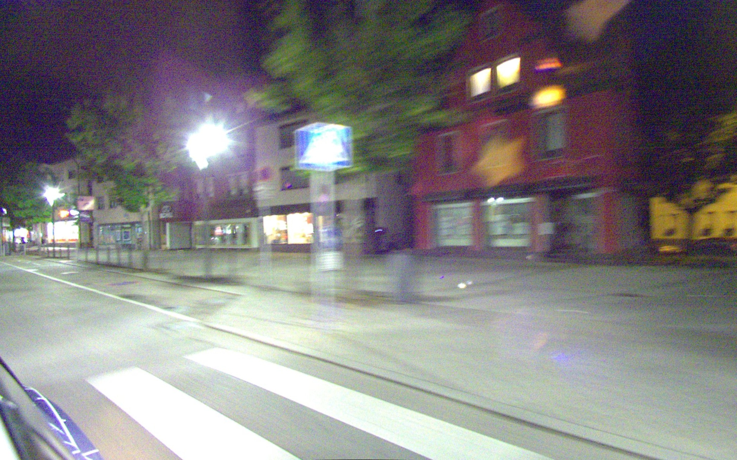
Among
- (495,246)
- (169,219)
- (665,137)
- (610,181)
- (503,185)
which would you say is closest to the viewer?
(610,181)

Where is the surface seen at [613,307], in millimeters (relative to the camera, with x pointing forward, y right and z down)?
(7251, 4749, 1453)

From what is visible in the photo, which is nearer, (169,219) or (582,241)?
(582,241)

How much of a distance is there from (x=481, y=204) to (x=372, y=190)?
6.65 meters

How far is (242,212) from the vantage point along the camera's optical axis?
92.2ft

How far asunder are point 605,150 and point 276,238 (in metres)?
20.0

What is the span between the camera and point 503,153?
16518mm

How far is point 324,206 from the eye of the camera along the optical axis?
913 inches

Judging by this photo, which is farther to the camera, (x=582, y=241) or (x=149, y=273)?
(x=582, y=241)

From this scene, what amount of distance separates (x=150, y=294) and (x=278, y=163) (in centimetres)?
1705

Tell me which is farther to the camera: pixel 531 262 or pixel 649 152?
pixel 649 152

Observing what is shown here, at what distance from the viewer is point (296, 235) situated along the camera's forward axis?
25.1m

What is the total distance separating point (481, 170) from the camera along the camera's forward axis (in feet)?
56.2

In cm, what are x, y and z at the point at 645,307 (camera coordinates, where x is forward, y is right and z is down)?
(723, 534, 144)

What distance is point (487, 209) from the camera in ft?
57.6

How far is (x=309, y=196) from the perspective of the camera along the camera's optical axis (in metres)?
24.4

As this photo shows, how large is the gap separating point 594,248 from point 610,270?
207cm

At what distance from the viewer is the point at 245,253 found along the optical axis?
86.3 ft

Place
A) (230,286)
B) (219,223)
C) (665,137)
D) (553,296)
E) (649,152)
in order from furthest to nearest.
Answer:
1. (219,223)
2. (665,137)
3. (649,152)
4. (230,286)
5. (553,296)

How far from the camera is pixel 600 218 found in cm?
1617

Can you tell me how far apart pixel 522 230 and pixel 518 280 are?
561 cm

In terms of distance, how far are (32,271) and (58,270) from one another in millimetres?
963

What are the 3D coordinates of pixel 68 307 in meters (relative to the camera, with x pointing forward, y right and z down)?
(8.30, -6.37, 1.67)
